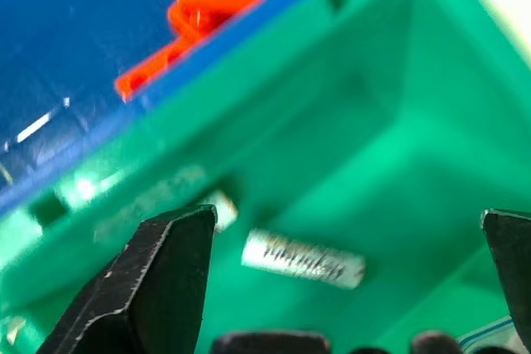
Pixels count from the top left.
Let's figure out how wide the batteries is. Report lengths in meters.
about 0.015 m

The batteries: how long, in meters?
about 0.052 m

